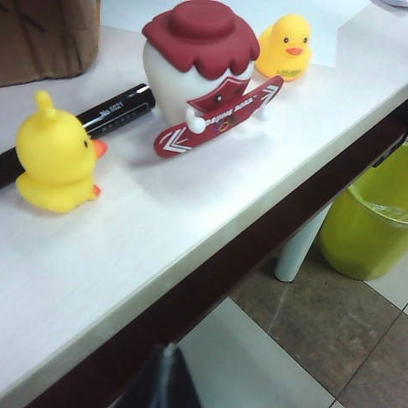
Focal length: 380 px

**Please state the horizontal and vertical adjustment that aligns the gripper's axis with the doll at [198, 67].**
Needs 0.1 inches right and 1.8 inches up to point at the doll at [198, 67].

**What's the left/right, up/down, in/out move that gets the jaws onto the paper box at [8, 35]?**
Travel 4.7 inches left, 2.1 inches up and 8.1 inches forward.

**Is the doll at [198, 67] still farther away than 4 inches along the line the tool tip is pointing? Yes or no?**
yes

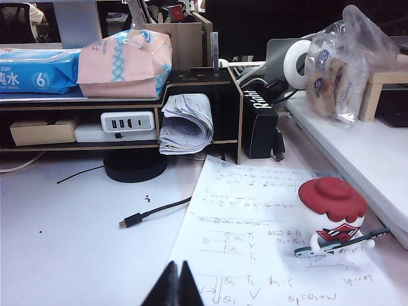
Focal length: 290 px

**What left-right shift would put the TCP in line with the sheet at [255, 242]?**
Close to 2.3 inches right.

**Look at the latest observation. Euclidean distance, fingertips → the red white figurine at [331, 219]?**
Close to 8.7 inches.

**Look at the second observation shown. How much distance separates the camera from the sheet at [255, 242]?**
About 12.7 inches.

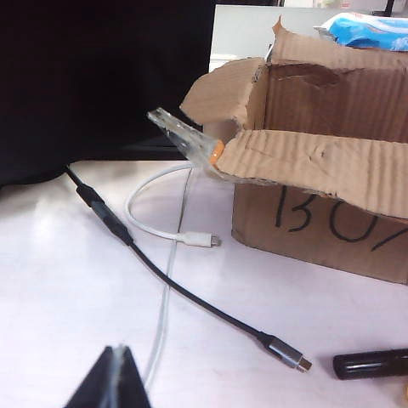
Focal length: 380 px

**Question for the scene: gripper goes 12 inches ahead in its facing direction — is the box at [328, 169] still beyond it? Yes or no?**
no

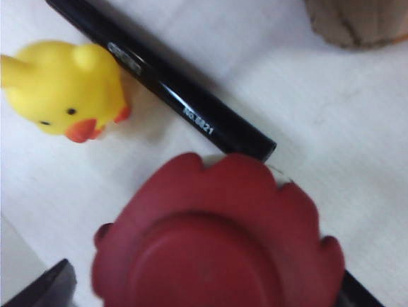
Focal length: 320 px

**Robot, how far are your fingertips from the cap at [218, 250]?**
I estimate 1.1 inches.

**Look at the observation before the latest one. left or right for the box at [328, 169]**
Hmm, right.

